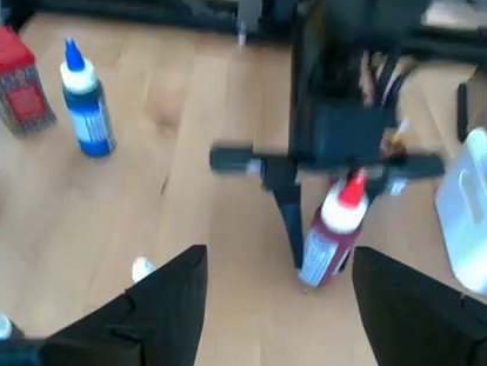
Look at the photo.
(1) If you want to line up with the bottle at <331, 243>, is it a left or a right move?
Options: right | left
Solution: right
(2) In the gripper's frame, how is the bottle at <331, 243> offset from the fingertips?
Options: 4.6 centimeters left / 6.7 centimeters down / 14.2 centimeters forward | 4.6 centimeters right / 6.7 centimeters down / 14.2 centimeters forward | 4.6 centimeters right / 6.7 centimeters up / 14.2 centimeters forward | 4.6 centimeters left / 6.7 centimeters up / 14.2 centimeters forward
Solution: 4.6 centimeters right / 6.7 centimeters down / 14.2 centimeters forward
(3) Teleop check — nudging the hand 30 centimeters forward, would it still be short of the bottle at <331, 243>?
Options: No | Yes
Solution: No
